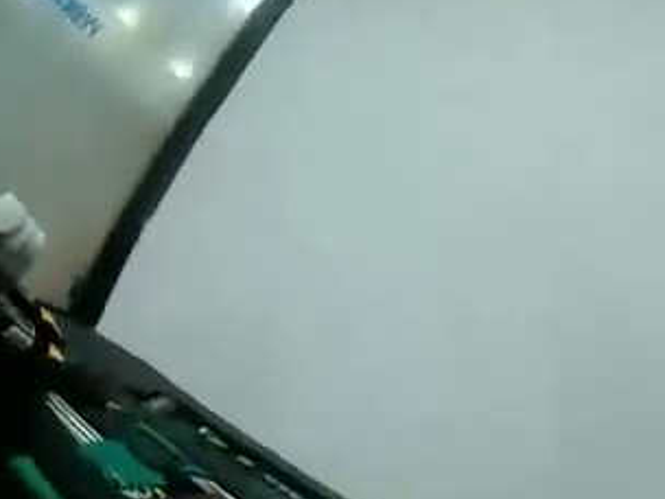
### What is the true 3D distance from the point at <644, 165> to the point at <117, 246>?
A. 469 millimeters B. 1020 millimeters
B. 1020 millimeters

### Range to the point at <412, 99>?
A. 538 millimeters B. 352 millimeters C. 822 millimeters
C. 822 millimeters

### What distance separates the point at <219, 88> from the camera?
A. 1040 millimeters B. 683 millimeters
A. 1040 millimeters

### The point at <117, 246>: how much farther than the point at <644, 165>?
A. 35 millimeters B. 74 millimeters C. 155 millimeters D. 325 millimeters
D. 325 millimeters

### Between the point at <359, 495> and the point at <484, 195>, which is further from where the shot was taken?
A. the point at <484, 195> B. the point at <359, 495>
A. the point at <484, 195>

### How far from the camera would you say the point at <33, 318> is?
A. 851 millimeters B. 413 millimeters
B. 413 millimeters

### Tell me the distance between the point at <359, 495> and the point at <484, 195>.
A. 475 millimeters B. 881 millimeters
A. 475 millimeters

